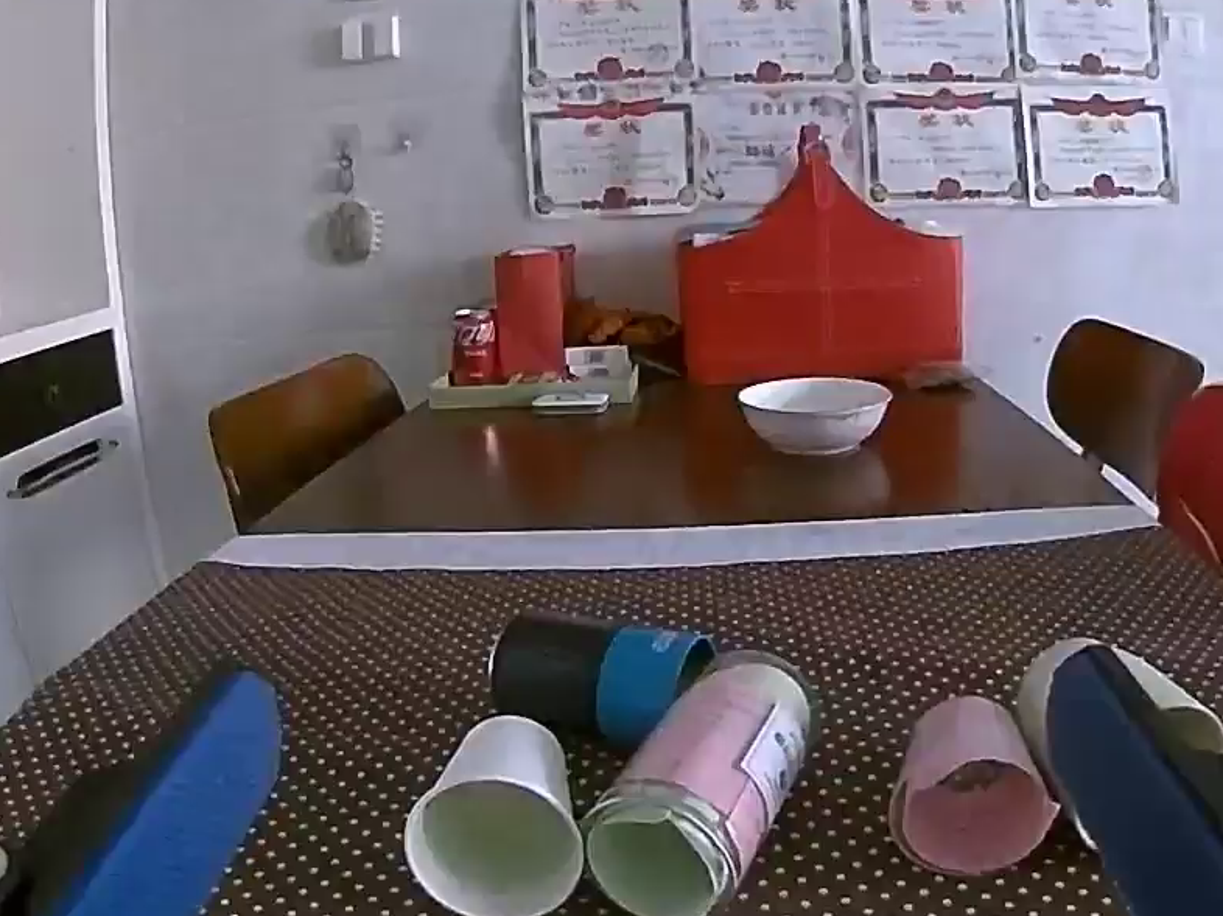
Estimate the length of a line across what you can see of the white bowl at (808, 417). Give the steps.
Actual span ≈ 14.9 cm
Opposite edges: (746, 416), (884, 416)
Apparent span = 884 - 746 = 138 px
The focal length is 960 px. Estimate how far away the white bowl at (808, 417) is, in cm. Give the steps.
Depth = focal length * actual span / apparent span = 960 * 14.9 / 138 = 103.7 cm
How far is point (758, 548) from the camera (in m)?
0.76
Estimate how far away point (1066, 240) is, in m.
1.50
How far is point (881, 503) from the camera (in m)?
0.85
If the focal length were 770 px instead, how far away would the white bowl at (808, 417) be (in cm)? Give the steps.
Depth = focal length * actual span / apparent span = 770 * 14.9 / 138 = 83.1 cm
